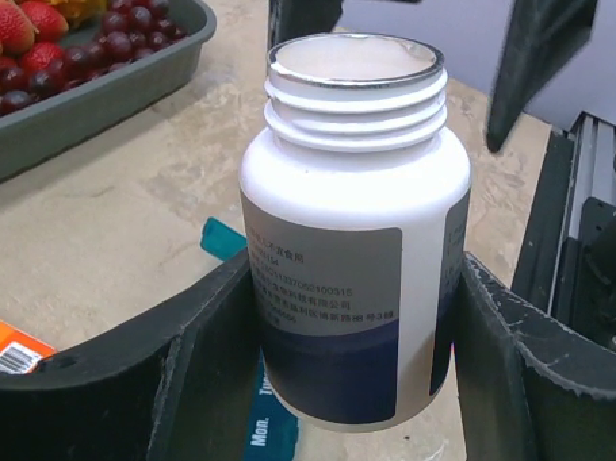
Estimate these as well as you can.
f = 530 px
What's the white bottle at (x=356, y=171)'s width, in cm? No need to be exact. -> 5 centimetres
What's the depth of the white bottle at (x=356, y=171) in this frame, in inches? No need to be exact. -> 4 inches
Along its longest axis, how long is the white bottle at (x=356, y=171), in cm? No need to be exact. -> 9 centimetres
